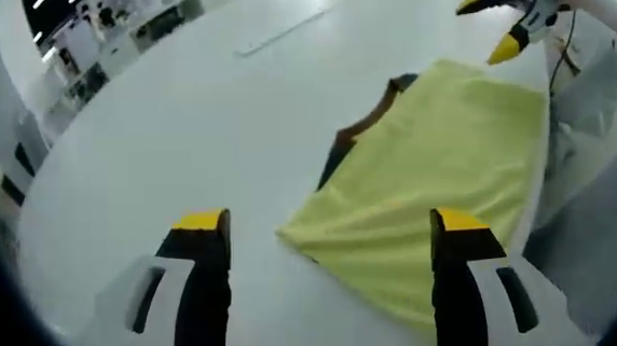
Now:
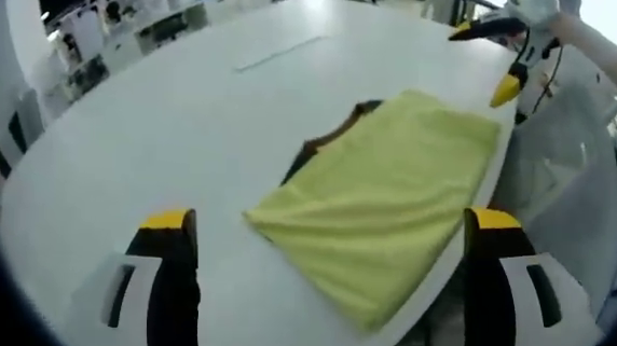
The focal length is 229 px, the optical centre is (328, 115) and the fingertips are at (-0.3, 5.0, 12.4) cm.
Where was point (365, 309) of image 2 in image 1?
[428, 323]
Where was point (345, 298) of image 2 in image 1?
[408, 315]
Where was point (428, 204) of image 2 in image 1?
[488, 193]
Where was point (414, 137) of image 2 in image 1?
[459, 115]
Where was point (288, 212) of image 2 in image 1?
[332, 225]
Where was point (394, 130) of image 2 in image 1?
[436, 109]
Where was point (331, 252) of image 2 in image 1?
[388, 266]
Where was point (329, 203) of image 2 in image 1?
[380, 206]
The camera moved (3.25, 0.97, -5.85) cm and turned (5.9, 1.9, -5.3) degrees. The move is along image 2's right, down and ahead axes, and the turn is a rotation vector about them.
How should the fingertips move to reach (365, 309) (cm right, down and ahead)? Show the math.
In image 1: (428, 323)
Lens distortion: too large to triangulate
Depth ≈ 16.0 cm
Right of the camera ≈ 3.6 cm
Down from the camera ≈ 18.7 cm
From the fingertips = (right, down, depth) - fingertips = (3.6, 18.7, 16.0) - (-0.3, 5.0, 12.4) = (3.9, 13.7, 3.6) cm
If I closed now, would that point be between the fingertips? no
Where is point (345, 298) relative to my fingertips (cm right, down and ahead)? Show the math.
In image 1: (408, 315)
Lens distortion: too large to triangulate
Depth ≈ 17.1 cm
Right of the camera ≈ 1.7 cm
Down from the camera ≈ 17.8 cm
From the fingertips = (right, down, depth) - fingertips = (1.7, 17.8, 17.1) - (-0.3, 5.0, 12.4) = (2.0, 12.8, 4.7) cm
If I closed now, would that point be between the fingertips? no
